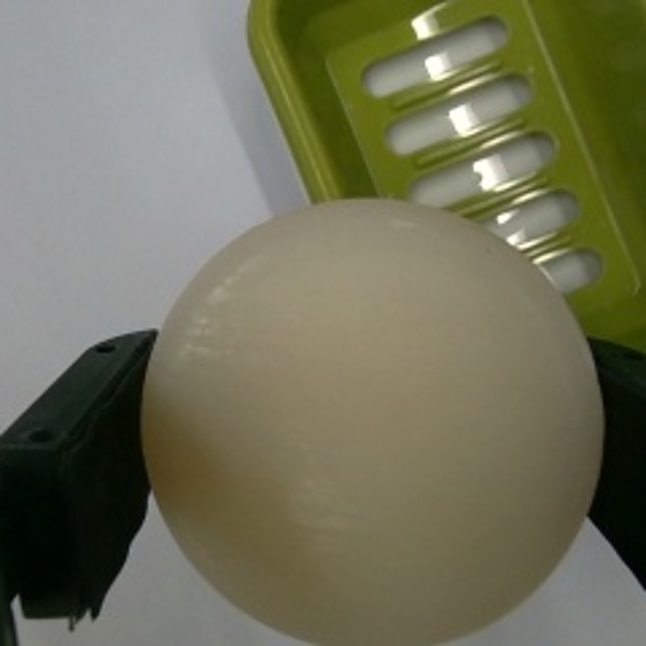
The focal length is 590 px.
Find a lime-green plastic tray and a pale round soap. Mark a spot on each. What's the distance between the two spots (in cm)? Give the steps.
Lime-green plastic tray: pixel (623, 165), depth ≈ 15.7 cm
Pale round soap: pixel (375, 405), depth ≈ 7.5 cm
Difference across the image ≈ 9.4 cm
Depth difference = 15.7 - 7.5 = 8.2 cm
Distance = sqrt(difference across the image^2 + depth difference^2) = sqrt(9.4^2 + 8.2^2) = 12.5 cm
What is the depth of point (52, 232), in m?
0.177
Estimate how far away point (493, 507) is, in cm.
7.6
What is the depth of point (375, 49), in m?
0.163
